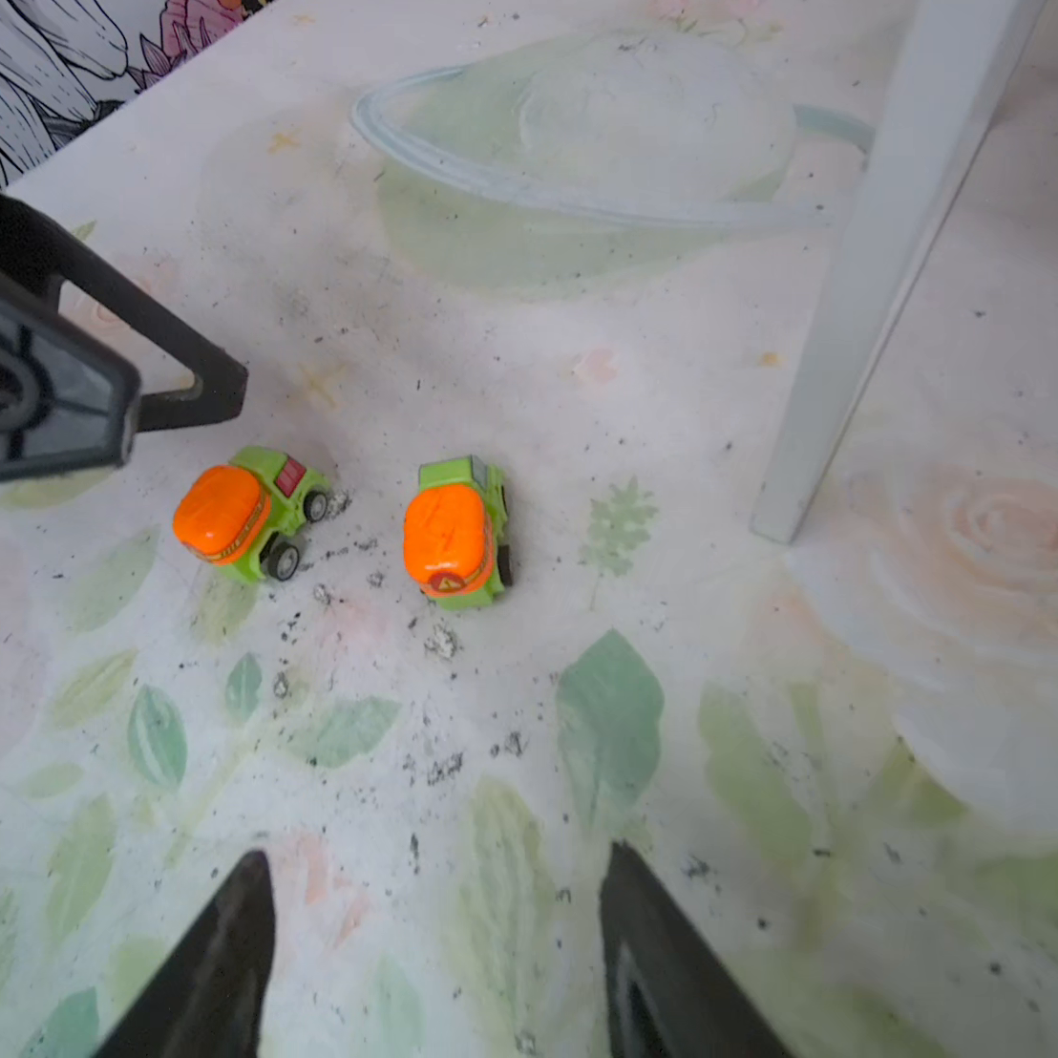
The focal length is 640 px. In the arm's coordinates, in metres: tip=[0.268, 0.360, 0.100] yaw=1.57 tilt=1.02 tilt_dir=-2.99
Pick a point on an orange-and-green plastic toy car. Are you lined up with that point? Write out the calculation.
Orange-and-green plastic toy car: at (255, 498)
Going straight down, the gripper lands at: (513, 903)
Error right in the picture ~ -0.075 m
Error up in the picture ~ 0.109 m
Picture right, in the arm's axes = (cos(yaw), sin(yaw)) = (cos(1.57), sin(1.57)) = (0.001, 1.000)
Picture up, in the arm's axes = (-sin(yaw), cos(yaw)) = (-1.000, 0.001)
Move = error right * picture right + error up * picture up = -0.075 * (0.001, 1.000) + 0.109 * (-1.000, 0.001) = (-0.109, -0.075) m
Target = tip + move = (0.268, 0.360) + (-0.109, -0.075) = (0.159, 0.285) m
Distance to move = sqrt((-0.109)**2 + (-0.075)**2) = 0.132 m
Lined up (within 0.02 m)? 0.132 >= 0.02, so no
